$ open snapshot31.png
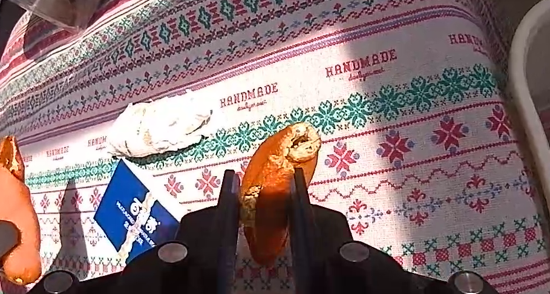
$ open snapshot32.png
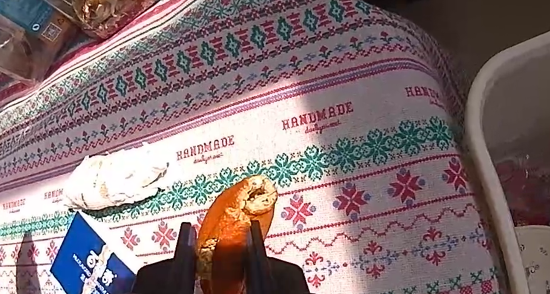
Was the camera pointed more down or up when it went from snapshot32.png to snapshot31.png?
Down
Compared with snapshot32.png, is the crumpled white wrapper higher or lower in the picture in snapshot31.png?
Higher
